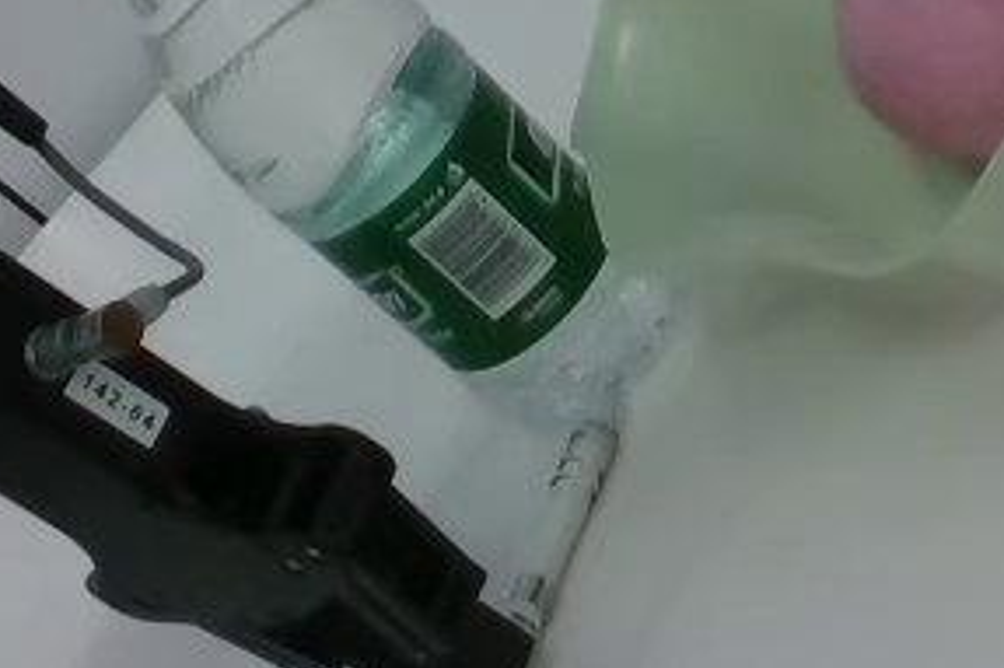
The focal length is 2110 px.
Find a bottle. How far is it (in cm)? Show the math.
Position in the image: (351, 113)
Endpoints: (267, 206), (438, 31)
Size in pixels = sqrt((438 - 267)**2 + (206 - 31)**2) = 245 px
Physical size ~ 5.6 cm
Depth = focal length * physical size / size in pixels = 2110 * 5.6 / 245 = 48.2 cm
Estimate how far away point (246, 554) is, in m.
0.41
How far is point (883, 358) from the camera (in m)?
0.46
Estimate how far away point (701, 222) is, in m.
0.47
